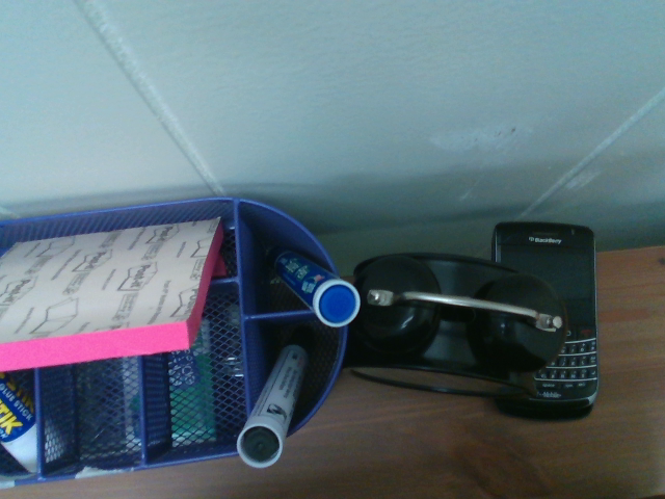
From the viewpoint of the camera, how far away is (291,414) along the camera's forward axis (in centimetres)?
26.6

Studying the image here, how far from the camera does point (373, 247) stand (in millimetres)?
435

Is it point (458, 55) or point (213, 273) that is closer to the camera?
point (458, 55)

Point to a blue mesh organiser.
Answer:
(156, 409)

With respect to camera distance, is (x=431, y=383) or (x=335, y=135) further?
(x=431, y=383)

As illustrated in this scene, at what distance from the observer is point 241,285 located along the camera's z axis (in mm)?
273

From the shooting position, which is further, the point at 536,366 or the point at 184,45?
the point at 536,366

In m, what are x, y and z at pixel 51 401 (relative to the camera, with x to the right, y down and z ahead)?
(-0.126, 0.071, 0.285)

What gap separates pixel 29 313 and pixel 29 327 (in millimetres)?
12

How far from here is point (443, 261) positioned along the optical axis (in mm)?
285

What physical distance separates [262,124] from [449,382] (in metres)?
0.157

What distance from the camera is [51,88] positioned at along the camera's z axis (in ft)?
0.622

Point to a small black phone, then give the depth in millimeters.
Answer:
[579,295], 367 millimeters

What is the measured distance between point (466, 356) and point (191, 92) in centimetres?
16.0

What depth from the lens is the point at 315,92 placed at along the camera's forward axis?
0.210m

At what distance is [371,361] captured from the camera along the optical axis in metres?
0.286

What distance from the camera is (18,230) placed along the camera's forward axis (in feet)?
0.968

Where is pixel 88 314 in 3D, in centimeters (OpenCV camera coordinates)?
(-9.3, 2.7, 24.0)
